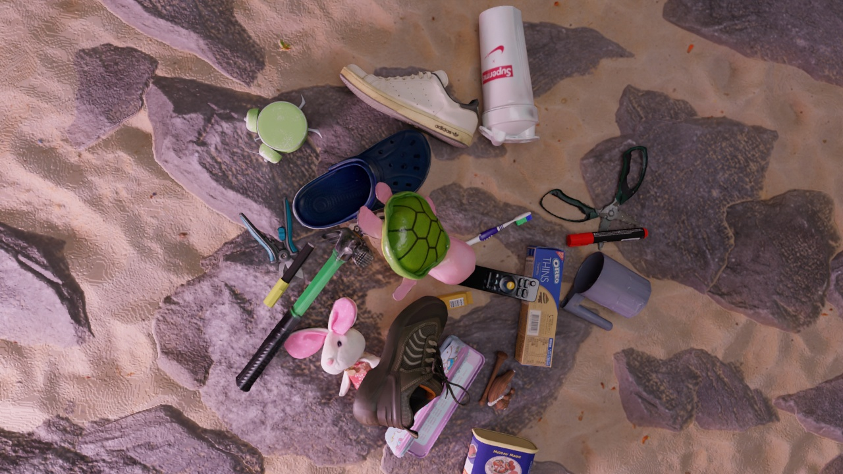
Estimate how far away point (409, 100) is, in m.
0.94
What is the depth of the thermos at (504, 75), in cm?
101.8
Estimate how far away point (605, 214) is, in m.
1.08
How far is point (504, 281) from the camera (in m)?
1.02
